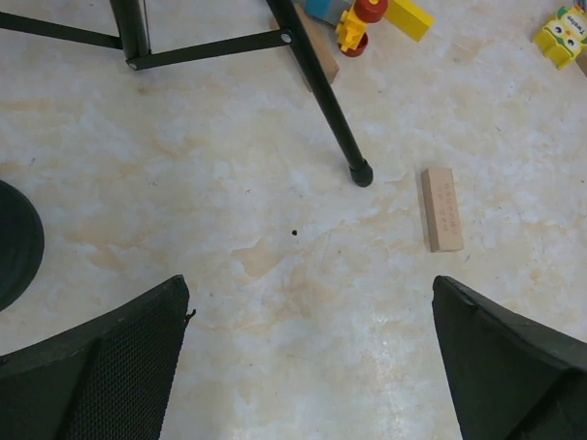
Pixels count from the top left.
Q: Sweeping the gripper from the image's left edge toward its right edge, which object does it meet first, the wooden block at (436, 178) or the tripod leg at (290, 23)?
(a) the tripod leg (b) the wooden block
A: a
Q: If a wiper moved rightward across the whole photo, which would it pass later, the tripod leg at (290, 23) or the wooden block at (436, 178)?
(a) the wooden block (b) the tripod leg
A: a
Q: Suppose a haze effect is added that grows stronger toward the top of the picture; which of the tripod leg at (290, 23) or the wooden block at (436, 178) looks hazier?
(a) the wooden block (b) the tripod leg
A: b
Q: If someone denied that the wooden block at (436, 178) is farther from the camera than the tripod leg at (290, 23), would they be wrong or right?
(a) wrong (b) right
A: a
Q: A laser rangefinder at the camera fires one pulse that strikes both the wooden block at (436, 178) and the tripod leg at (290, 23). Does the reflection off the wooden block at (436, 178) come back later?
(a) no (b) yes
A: b
